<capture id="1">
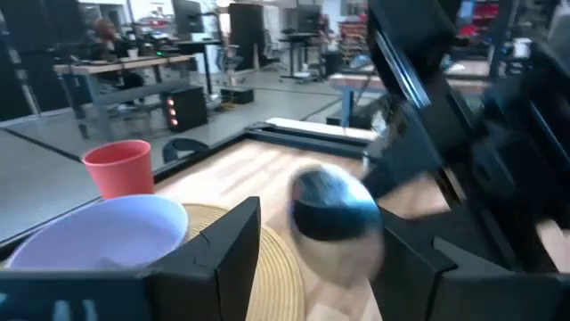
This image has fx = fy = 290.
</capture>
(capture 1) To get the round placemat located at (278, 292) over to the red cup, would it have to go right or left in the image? Left
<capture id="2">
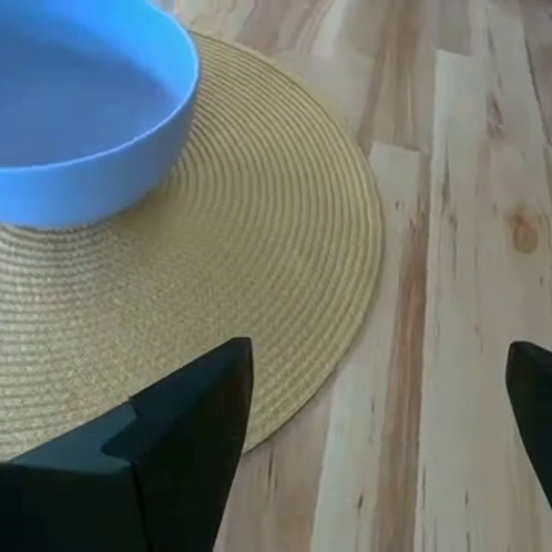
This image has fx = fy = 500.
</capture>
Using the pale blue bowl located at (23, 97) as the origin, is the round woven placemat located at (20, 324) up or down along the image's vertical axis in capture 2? Down
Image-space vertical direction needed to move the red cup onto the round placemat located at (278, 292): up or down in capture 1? Down
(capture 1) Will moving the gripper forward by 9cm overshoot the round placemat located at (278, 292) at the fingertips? Nope
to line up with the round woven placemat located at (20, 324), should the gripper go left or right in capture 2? Left
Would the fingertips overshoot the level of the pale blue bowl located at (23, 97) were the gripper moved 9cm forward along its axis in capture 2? Nope
